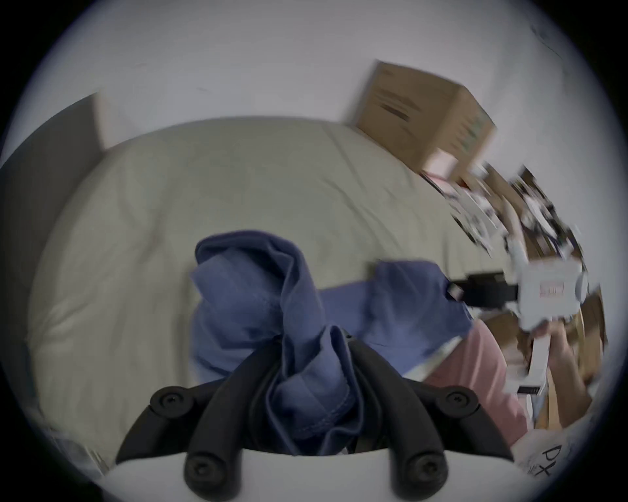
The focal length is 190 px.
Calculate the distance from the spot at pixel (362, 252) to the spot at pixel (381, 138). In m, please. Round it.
0.86 meters
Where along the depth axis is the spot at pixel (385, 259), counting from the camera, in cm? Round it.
35 centimeters
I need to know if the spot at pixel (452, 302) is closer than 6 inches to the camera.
no
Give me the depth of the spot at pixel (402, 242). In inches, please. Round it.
16 inches
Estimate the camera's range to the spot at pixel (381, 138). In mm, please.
866 millimeters
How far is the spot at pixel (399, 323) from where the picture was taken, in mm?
248 millimeters
